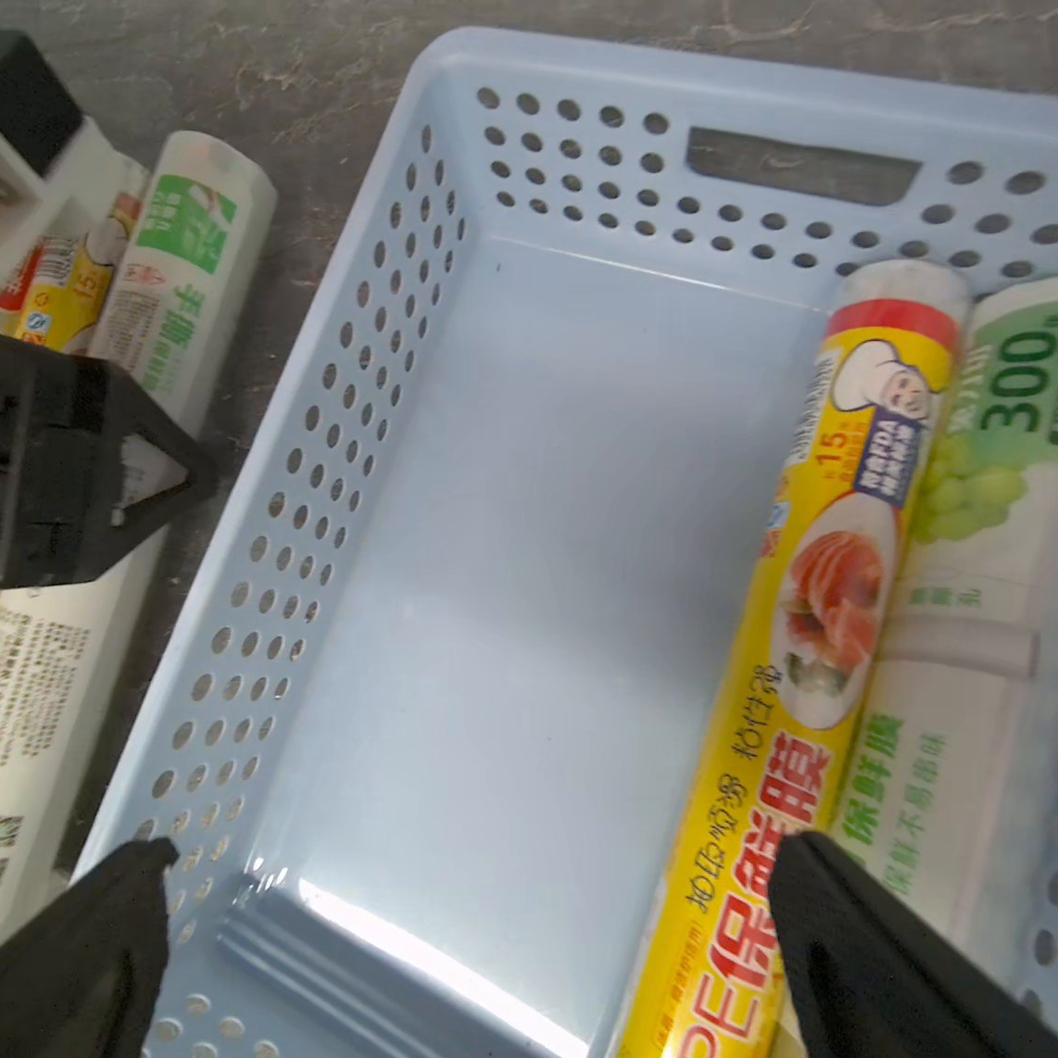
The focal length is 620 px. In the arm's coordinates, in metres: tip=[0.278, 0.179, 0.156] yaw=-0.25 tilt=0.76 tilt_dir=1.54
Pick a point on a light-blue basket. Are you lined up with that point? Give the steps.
Light-blue basket: pixel (407, 762)
Going straight down, the gripper lands at: (545, 791)
Error right in the picture ≈ -0.055 m
Error up in the picture ≈ 0.008 m
Picture right, in the arm's axes = (cos(yaw), sin(yaw)) = (cos(-0.25), sin(-0.25)) = (0.969, -0.247)
Picture up, in the arm's axes = (-sin(yaw), cos(yaw)) = (0.247, 0.969)
Move = error right · picture right + error up · picture up = -0.055 · (0.969, -0.247) + 0.008 · (0.247, 0.969) = (-0.051, 0.021) m
Target = tip + move = (0.278, 0.179) + (-0.051, 0.021) = (0.227, 0.200) m
Distance to move = √((-0.051)² + 0.021²) = 0.055 m
Lined up (within 0.02 m)? 0.055 ≥ 0.02, so no
